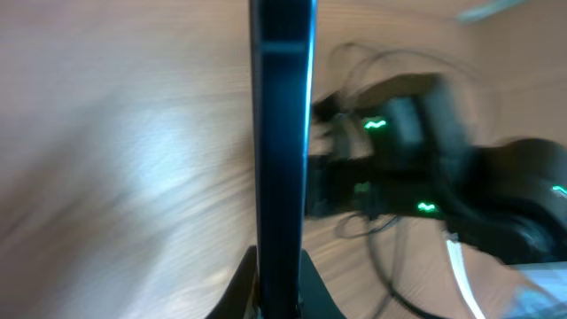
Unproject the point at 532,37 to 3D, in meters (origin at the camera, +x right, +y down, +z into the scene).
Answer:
(0.660, -0.327, 0.761)

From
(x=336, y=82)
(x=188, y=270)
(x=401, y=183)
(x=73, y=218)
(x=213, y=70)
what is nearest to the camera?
(x=401, y=183)

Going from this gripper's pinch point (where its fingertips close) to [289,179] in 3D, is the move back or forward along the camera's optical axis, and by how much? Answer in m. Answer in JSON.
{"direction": "back", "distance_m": 0.035}

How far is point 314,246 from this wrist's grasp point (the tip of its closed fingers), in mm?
328

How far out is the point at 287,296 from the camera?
73mm

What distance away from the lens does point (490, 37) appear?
0.764m

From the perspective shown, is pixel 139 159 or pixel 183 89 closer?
pixel 139 159

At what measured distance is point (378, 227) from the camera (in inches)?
18.99

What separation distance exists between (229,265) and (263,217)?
0.304 metres

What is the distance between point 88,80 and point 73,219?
0.132 meters

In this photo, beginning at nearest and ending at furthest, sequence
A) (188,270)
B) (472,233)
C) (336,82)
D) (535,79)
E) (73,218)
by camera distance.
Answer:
(472,233) < (73,218) < (188,270) < (336,82) < (535,79)

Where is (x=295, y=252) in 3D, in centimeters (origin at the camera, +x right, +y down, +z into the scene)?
(0.3, 2.2, 6.8)

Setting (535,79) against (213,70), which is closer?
(213,70)

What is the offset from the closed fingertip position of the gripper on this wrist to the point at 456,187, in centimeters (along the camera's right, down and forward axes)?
(12.3, -1.4, 10.8)

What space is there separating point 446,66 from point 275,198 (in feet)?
2.321

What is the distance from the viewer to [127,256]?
28.4 centimetres

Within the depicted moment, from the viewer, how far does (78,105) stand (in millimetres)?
270

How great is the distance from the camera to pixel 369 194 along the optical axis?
0.264 metres

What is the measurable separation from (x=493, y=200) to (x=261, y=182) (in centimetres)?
18.9

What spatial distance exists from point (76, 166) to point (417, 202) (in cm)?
30.4

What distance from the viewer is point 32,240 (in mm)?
246

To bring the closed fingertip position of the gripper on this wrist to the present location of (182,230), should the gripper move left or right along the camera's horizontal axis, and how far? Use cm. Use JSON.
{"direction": "left", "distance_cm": 11.1}

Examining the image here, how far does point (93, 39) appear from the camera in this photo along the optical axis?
0.280m

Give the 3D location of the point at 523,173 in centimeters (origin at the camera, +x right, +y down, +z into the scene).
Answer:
(15.6, 0.9, 18.6)

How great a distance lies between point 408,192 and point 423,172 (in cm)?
2.5

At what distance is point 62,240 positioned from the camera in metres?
0.257

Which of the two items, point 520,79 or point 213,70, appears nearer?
point 213,70
